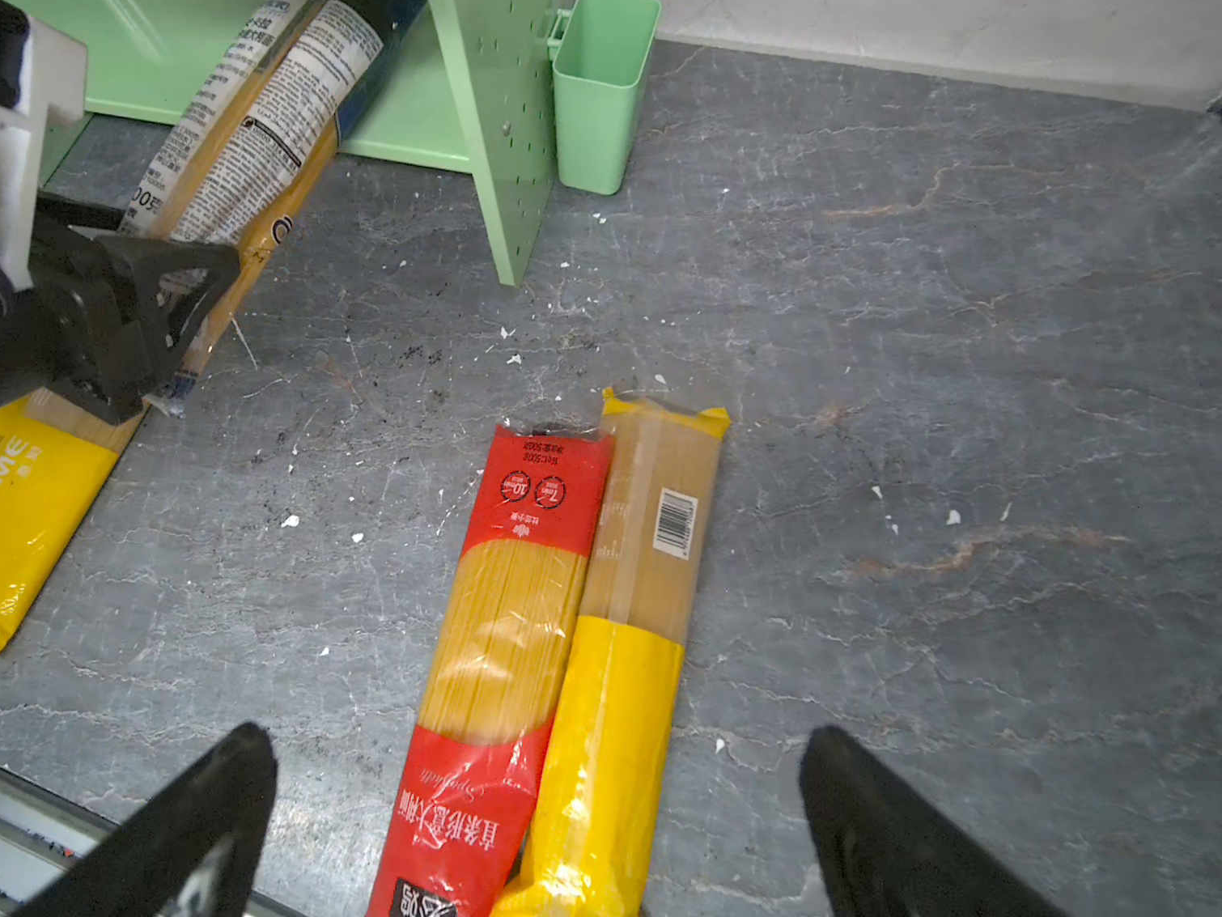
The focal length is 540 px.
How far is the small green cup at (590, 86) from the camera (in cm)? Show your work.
Real size ≈ 6.2 cm
Endpoints: (553, 79), (640, 97)
Size in the image = √((640 - 553)² + (97 - 79)²) = 89 px
Depth = focal length · real size / size in the image = 540 · 6.2 / 89 = 37.6 cm
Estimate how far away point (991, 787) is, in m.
0.308
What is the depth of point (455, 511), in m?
0.385
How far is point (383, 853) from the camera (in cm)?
29.7
